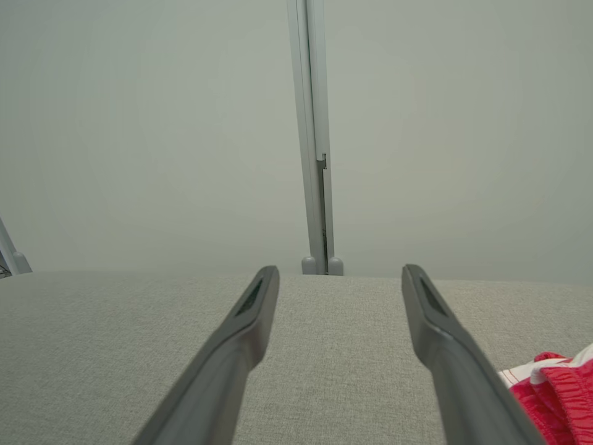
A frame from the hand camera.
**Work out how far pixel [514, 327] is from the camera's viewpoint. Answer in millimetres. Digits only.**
290

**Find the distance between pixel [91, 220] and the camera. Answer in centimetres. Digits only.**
93.9

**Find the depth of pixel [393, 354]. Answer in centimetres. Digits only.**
27.3

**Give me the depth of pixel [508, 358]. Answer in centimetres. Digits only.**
25.0

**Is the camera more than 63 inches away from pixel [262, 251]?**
No.

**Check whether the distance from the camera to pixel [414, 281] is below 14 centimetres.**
Yes.

